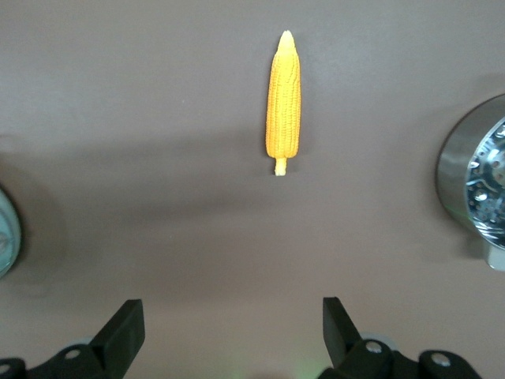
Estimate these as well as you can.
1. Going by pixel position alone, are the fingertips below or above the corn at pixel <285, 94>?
In the picture, the fingertips are below the corn at pixel <285, 94>.
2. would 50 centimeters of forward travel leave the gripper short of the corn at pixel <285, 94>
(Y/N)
N
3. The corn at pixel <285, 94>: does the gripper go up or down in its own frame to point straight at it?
To aim directly at the corn at pixel <285, 94>, the end effector must shift, in its own frame, up.
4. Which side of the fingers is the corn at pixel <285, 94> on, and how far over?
Measured left/right from the fingertips, the corn at pixel <285, 94> sits 0.06 meters to the right.
